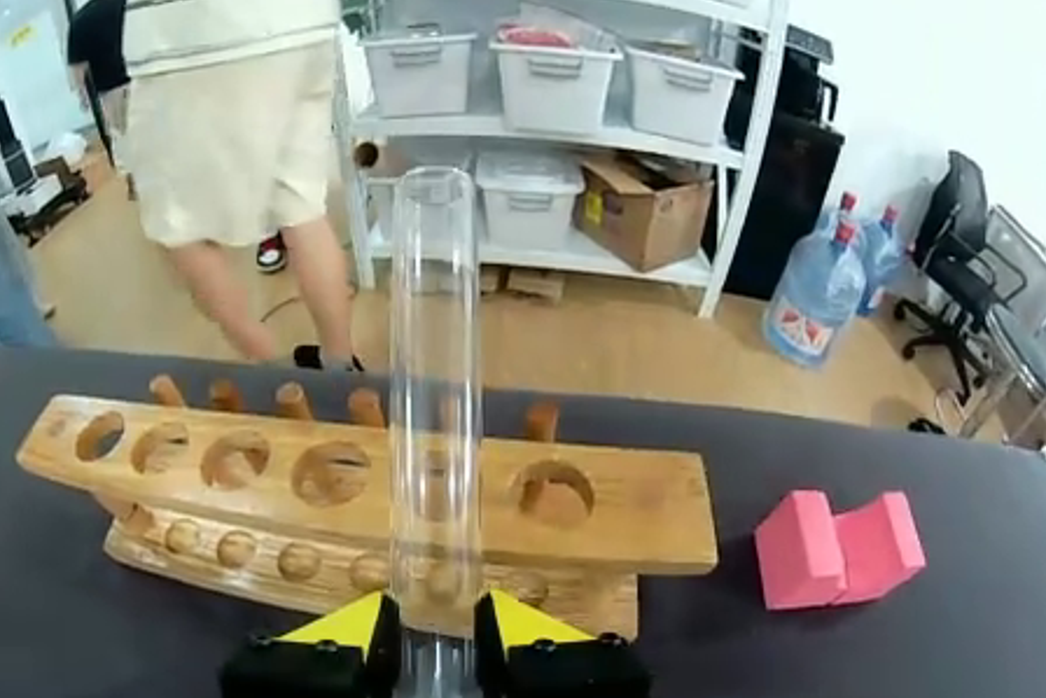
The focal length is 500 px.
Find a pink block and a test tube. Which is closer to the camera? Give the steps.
Pink block: pixel (799, 556), depth ≈ 15.9 cm
Test tube: pixel (437, 271), depth ≈ 10.6 cm
Compare the depths: 10.6 < 15.9
Closer: test tube
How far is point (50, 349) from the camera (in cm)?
30.0
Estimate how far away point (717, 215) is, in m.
1.28
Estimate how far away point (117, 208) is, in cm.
238.0
